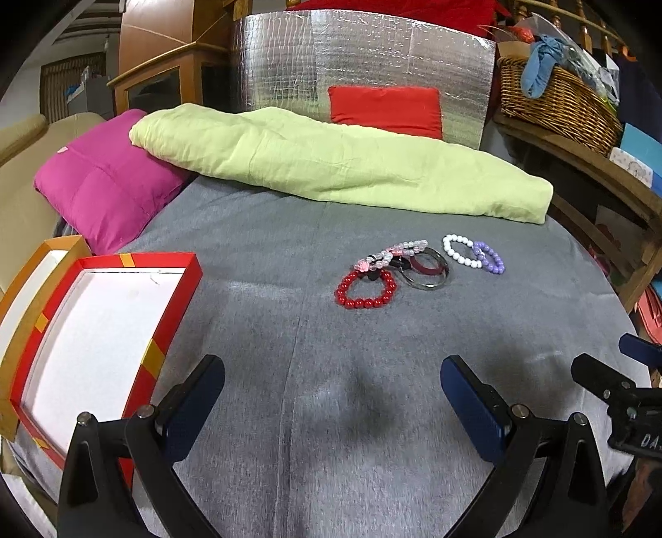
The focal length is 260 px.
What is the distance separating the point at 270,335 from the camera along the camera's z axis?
216 mm

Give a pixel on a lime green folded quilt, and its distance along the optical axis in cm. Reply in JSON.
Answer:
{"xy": [331, 162], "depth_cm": 37.4}

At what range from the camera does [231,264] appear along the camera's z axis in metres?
0.285

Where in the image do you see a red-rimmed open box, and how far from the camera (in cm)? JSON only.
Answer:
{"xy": [173, 315], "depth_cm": 20.3}

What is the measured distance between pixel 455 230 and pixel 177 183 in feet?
1.694

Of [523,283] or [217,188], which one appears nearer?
[523,283]

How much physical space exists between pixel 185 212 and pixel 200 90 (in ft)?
1.972

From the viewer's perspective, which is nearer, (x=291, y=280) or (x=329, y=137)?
(x=291, y=280)

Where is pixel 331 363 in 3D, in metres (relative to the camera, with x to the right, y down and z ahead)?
(0.001, 0.063, 0.197)

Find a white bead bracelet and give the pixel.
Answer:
(458,251)

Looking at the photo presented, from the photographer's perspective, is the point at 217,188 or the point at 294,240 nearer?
the point at 294,240

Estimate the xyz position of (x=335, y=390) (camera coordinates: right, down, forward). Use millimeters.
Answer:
(4, 79, 179)

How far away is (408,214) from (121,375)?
43.8 centimetres

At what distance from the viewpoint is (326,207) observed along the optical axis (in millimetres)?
397

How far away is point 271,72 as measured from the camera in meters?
0.686

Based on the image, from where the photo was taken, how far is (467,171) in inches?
16.18

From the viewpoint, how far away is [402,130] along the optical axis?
0.723 meters

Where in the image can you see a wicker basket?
[554,104]

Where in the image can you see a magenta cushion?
(104, 181)

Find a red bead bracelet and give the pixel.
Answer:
[365,289]

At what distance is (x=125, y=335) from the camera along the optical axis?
19.4 centimetres

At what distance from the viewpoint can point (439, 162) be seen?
428 mm

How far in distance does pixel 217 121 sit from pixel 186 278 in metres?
0.308
